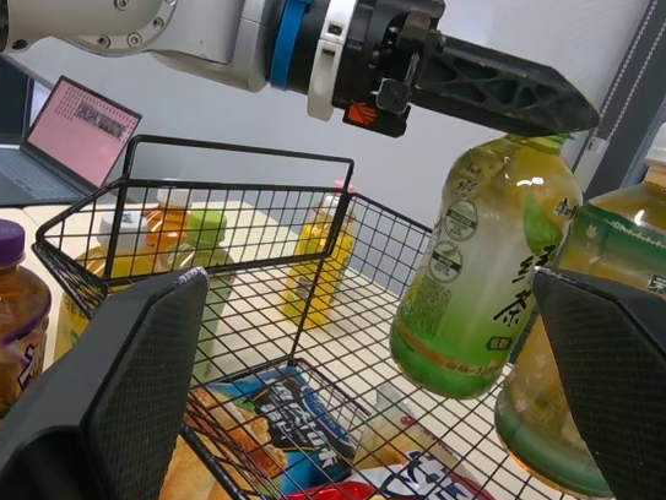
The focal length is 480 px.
### The spot at pixel (x=567, y=360) or the spot at pixel (x=92, y=352), which one's closer?
spot at pixel (x=92, y=352)

### The spot at pixel (x=422, y=14) or the spot at pixel (x=26, y=153), which one's closer?
spot at pixel (x=422, y=14)

### The spot at pixel (x=242, y=400) or the spot at pixel (x=330, y=53), which one's closer?
spot at pixel (x=330, y=53)

### Tell me the distance from the camera to the spot at pixel (x=519, y=438). Give it in mm. Just the number.
211

